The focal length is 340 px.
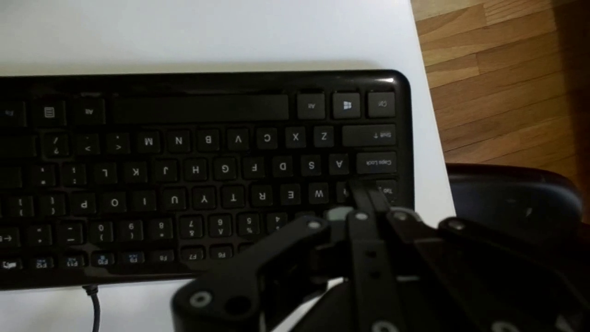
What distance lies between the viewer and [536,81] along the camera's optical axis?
0.99 m

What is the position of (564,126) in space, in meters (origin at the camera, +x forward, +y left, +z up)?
(1.014, -0.799, 0.123)

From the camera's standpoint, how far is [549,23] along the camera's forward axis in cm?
96.5

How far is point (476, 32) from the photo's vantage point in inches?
37.53

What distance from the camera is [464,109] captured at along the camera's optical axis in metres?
0.98

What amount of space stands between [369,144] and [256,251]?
0.14 metres

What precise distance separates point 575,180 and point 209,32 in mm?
1228

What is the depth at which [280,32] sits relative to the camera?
0.23 m

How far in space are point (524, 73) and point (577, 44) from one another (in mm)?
174

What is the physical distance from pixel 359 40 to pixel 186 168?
14.7 centimetres

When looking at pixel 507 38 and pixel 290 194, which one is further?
pixel 507 38

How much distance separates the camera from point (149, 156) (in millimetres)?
220

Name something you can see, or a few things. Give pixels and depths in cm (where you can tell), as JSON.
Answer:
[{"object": "keys", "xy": [254, 167], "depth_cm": 22.3}, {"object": "cable", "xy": [96, 306]}, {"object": "tab key", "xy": [389, 189]}, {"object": "keyboard", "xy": [203, 179], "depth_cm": 22.1}]

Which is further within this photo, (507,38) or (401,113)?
(507,38)

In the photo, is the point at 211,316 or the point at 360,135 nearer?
the point at 211,316

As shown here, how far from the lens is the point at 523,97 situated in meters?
0.99

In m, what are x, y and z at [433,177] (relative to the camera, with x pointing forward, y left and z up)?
(0.253, -0.102, -0.008)

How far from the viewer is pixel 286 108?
8.73 inches
